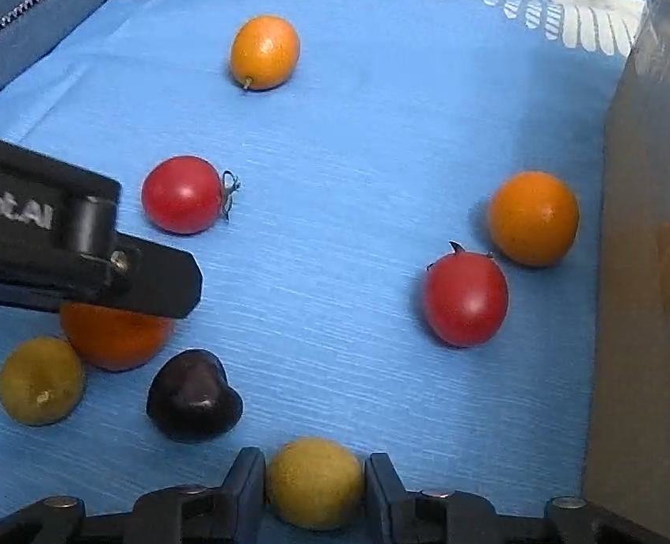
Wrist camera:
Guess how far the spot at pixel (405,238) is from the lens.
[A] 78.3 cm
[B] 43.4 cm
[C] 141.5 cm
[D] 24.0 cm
[D] 24.0 cm
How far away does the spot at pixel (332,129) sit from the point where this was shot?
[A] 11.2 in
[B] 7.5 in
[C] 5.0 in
[A] 11.2 in
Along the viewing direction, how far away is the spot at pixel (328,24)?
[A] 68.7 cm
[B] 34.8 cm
[B] 34.8 cm
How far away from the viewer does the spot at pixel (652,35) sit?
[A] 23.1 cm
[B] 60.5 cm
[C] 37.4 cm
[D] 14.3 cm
[A] 23.1 cm
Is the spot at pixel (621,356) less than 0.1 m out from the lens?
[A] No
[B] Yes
[A] No
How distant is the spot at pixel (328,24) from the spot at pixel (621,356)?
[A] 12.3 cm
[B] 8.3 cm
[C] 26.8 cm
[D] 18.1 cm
[C] 26.8 cm
